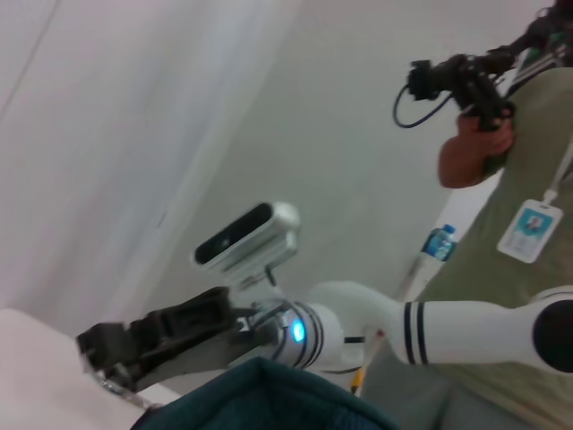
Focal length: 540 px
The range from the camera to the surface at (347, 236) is 5.2ft.
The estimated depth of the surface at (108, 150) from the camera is 2.5ft.
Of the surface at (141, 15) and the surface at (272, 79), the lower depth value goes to the surface at (141, 15).
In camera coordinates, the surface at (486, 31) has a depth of 5.1ft.
